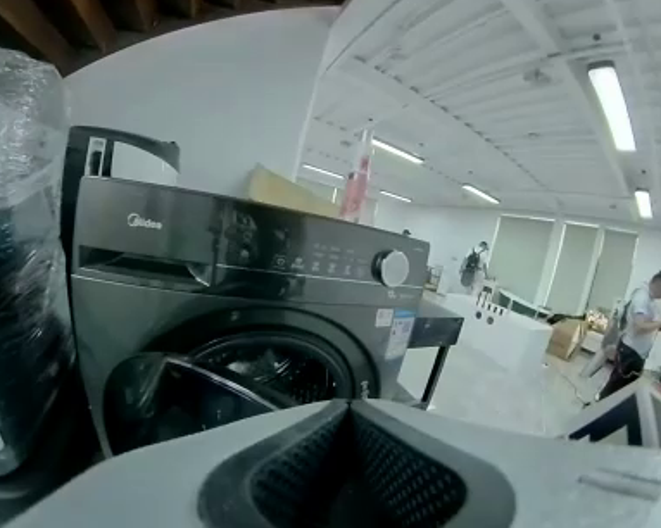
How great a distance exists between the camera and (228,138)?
1547mm

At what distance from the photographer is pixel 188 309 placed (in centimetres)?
34.0

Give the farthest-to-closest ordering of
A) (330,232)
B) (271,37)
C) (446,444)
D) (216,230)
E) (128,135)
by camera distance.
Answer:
(271,37) > (128,135) > (330,232) > (216,230) > (446,444)

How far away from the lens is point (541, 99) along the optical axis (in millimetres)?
1874

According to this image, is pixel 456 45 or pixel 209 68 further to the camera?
pixel 456 45

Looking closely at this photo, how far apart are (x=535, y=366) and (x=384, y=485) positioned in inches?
157.14

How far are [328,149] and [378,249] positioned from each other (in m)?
4.88

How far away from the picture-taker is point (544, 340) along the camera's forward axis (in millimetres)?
2715

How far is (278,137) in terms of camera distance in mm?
1691

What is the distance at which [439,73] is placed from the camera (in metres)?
2.16

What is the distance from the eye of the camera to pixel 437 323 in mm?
1115

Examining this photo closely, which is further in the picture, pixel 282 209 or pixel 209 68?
pixel 209 68

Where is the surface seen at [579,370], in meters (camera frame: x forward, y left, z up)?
(2.813, -3.774, -1.610)

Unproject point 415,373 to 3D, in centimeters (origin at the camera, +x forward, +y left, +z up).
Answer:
(225.9, -79.1, -103.7)

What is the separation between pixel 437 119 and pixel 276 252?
358.0 centimetres

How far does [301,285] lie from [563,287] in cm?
623.6

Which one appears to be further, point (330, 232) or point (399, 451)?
point (330, 232)

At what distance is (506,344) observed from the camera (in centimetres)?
282.0

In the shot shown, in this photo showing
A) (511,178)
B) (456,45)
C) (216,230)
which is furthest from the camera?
(511,178)

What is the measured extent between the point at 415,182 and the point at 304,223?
5.59 meters

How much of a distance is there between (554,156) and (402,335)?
4.03 meters

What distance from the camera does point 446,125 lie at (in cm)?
310.6

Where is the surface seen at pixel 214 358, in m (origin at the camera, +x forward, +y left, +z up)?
(0.374, 0.180, -0.144)
